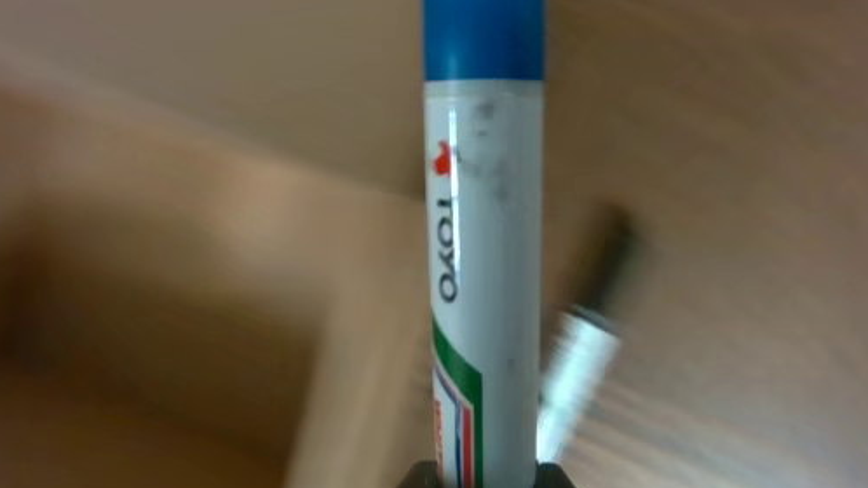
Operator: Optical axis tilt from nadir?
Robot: 14°
